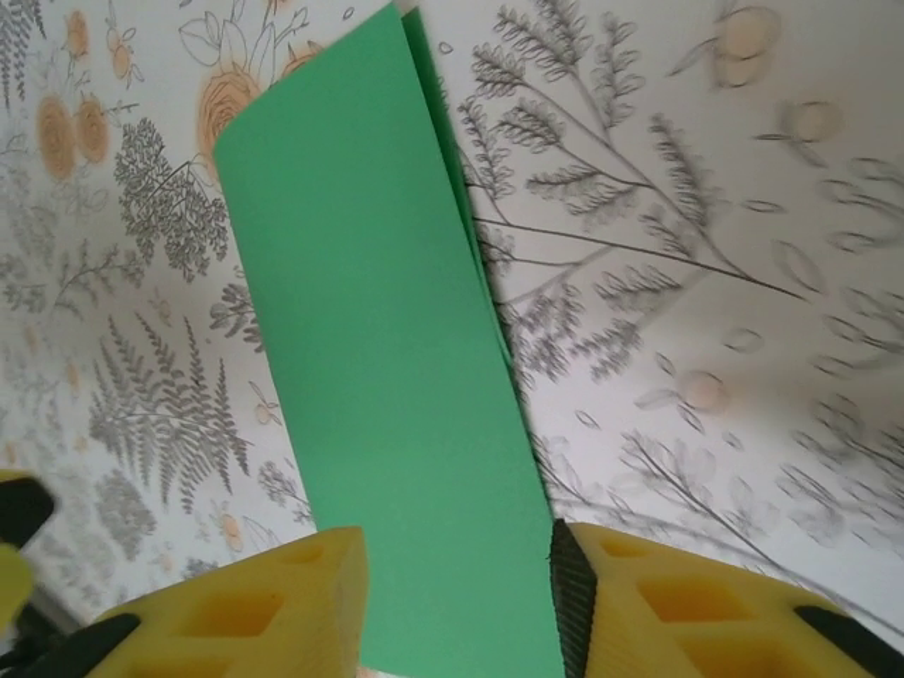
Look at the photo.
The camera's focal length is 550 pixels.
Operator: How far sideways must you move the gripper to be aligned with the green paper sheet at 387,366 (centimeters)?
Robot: 2.1 cm to the left.
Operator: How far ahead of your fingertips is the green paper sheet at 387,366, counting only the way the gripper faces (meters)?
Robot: 0.079 m.
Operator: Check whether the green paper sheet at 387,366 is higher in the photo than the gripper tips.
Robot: Yes.
